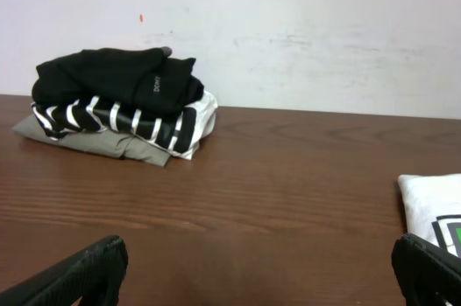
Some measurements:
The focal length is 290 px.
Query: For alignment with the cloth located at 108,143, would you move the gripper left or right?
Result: Left
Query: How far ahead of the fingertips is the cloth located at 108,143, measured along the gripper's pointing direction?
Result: ~28.9 cm
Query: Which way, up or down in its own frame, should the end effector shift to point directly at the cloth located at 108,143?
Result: Down
